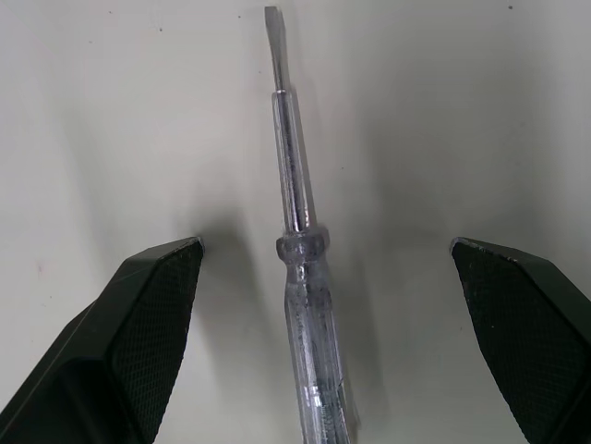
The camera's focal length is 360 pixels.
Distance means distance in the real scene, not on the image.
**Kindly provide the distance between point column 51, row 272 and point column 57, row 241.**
9 millimeters

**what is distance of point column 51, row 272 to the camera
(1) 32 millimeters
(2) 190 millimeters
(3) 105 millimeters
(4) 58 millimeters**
3

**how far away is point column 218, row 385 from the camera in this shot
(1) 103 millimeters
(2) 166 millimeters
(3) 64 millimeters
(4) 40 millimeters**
1

